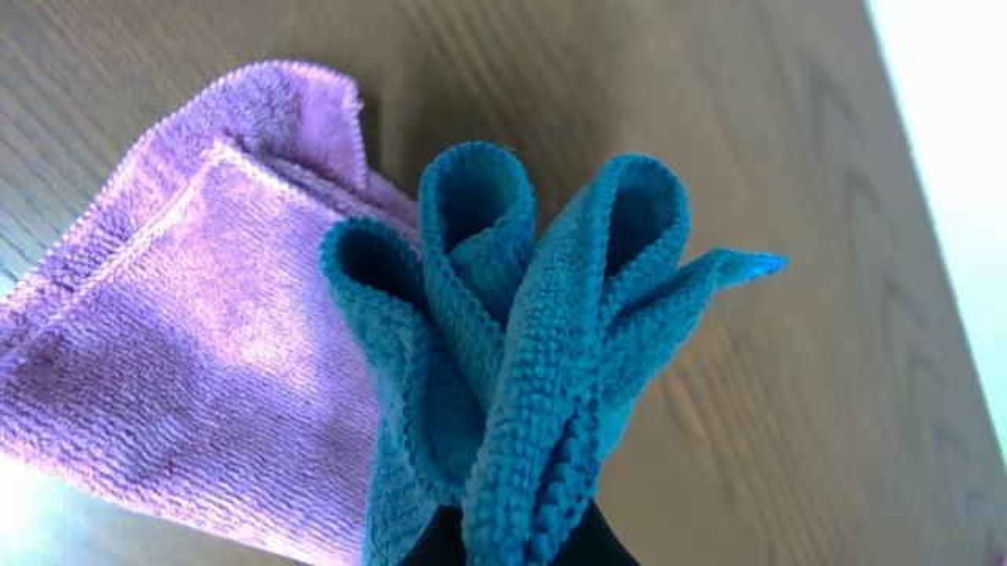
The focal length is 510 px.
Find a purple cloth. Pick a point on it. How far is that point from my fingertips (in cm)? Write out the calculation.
Where the fingertips would meet: pixel (502, 464), depth ≈ 9.5 cm
Purple cloth: pixel (203, 346), depth ≈ 16.1 cm
Ahead = object depth − fingertip depth = 16.1 − 9.5 = 6.6 cm
Right of the fingertips ≈ -9.6 cm
Down from the fingertips ≈ -1.4 cm
Total distance = √(ahead² + right² + down²) = √(6.6² + (-9.6)² + (-1.4)²) = 11.7 cm
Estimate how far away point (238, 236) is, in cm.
15.6
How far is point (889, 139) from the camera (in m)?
0.423
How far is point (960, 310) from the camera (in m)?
0.521
